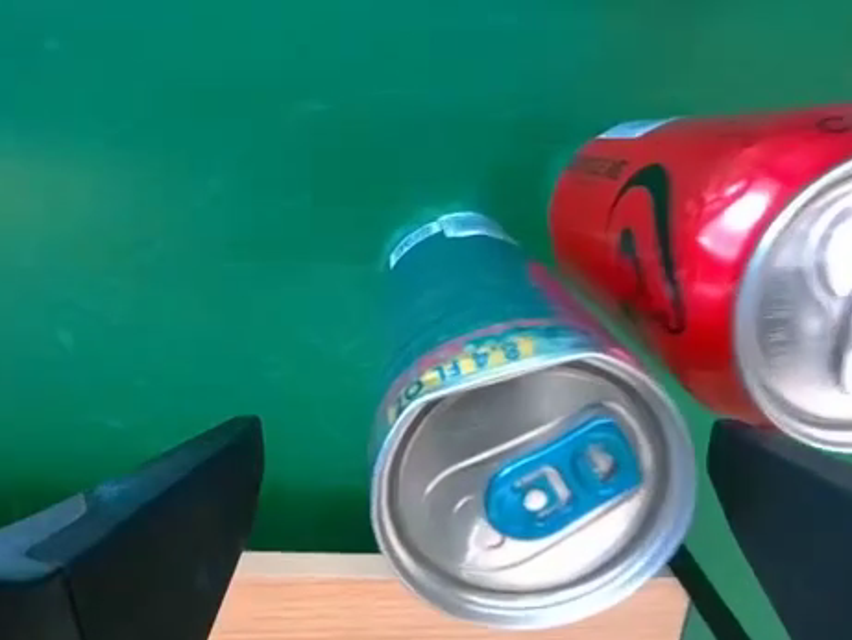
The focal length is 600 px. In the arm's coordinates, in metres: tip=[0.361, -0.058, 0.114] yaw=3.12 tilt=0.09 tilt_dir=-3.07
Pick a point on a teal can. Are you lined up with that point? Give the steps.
Teal can: at (531, 491)
Going straight down, the gripper lands at: (489, 442)
Gap right in the picture ≈ 0.006 m
Gap up in the picture ≈ -0.004 m
Picture right, in the arm's axes = (cos(yaw), sin(yaw)) = (cos(3.12), sin(3.12)) = (-1.000, 0.022)
Picture up, in the arm's axes = (-sin(yaw), cos(yaw)) = (-0.022, -1.000)
Move = gap right × picture right + gap up × picture up = 0.006 × (-1.000, 0.022) + (-0.004) × (-0.022, -1.000) = (-0.006, 0.004) m
Target = tip + move = (0.361, -0.058) + (-0.006, 0.004) = (0.355, -0.054) m
Length of the move = √((-0.006)² + 0.004²) = 0.007 m
Lined up (within 0.02 m)? 0.007 < 0.02, so yes
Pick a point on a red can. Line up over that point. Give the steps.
Red can: at (762, 278)
Going straight down, the gripper lands at: (489, 442)
Gap right in the picture ≈ 0.045 m
Gap up in the picture ≈ 0.030 m
Picture right, in the arm's axes = (cos(yaw), sin(yaw)) = (cos(3.12), sin(3.12)) = (-1.000, 0.022)
Picture up, in the arm's axes = (-sin(yaw), cos(yaw)) = (-0.022, -1.000)
Move = gap right × picture right + gap up × picture up = 0.045 × (-1.000, 0.022) + 0.030 × (-0.022, -1.000) = (-0.046, -0.029) m
Target = tip + move = (0.361, -0.058) + (-0.046, -0.029) = (0.315, -0.087) m
Length of the move = √((-0.046)² + (-0.029)²) = 0.054 m
Lined up before moving (within 0.02 m)? 0.054 ≥ 0.02, so no
